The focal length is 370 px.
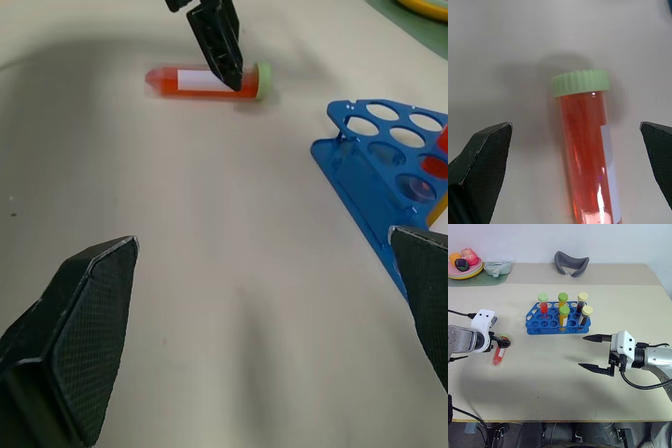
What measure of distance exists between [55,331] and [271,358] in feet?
0.491

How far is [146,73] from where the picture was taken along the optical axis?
0.358m

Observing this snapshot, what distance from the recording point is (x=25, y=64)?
0.339 meters

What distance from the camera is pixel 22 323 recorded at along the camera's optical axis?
6.0 centimetres

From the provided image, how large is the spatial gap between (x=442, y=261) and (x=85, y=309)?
0.237 ft

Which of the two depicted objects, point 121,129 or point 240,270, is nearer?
point 240,270

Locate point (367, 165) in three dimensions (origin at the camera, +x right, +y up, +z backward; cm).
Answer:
(9.7, 4.1, -24.9)

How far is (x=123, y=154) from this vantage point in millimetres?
275

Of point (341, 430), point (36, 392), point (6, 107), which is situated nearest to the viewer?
point (36, 392)

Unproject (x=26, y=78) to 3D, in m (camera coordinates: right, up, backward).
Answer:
(-0.174, 0.129, -0.324)

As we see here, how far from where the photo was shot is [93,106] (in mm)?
311

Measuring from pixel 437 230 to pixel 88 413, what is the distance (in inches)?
8.01

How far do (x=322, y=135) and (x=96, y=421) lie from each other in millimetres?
309

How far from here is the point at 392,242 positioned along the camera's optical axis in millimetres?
101

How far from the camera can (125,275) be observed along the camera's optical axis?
0.091m

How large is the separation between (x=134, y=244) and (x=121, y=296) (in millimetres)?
16

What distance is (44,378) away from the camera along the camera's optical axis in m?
0.056

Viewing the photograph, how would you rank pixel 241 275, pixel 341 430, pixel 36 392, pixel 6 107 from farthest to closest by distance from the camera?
pixel 6 107 > pixel 241 275 > pixel 341 430 > pixel 36 392

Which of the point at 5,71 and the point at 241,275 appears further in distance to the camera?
the point at 5,71

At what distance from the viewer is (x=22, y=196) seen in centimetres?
23.4

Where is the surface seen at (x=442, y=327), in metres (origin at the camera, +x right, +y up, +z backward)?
(0.046, -0.022, -0.076)

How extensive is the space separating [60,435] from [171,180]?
0.213m

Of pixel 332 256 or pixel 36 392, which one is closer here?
pixel 36 392
